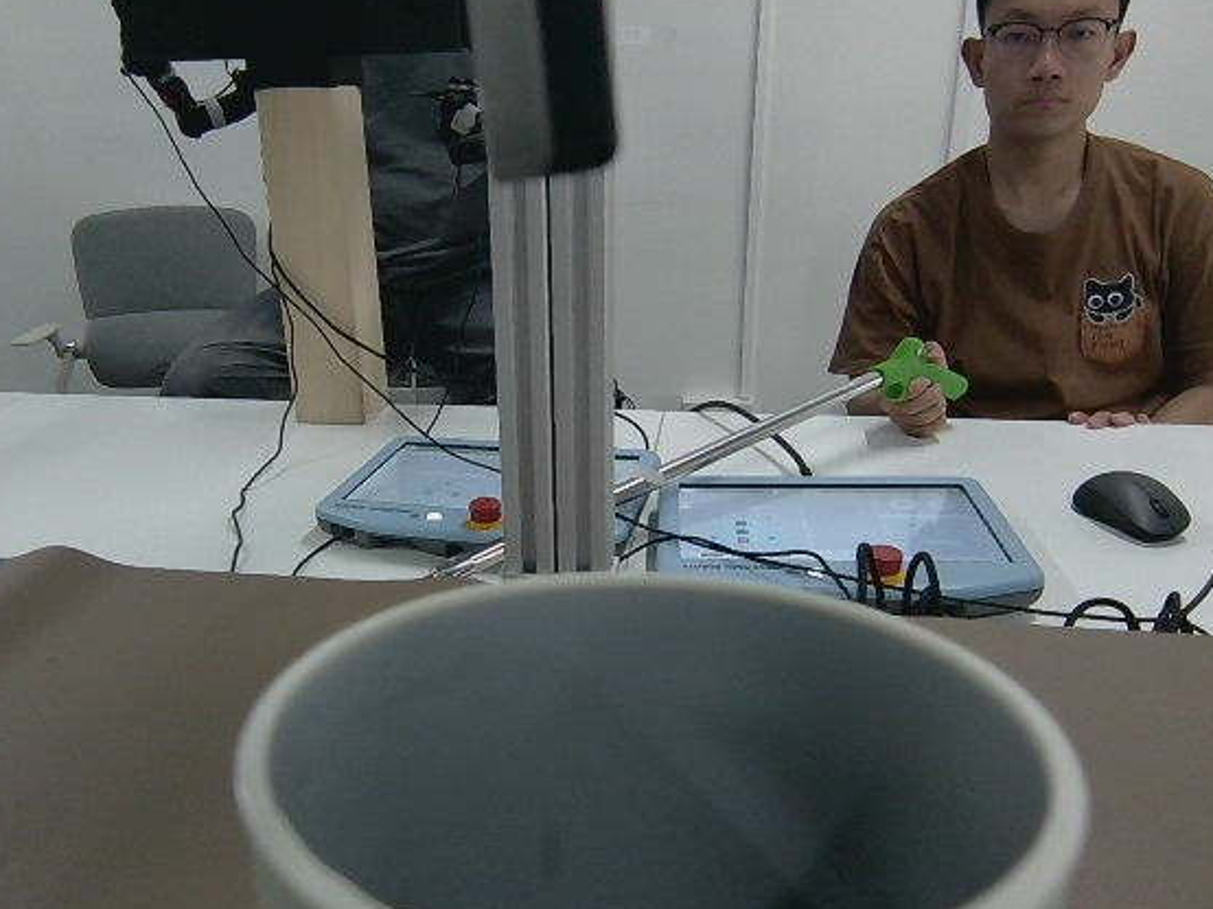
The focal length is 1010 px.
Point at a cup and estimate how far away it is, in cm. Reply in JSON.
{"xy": [583, 798], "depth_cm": 14.7}
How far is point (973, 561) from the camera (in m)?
0.81
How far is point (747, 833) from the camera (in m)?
0.14
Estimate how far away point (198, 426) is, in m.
1.29
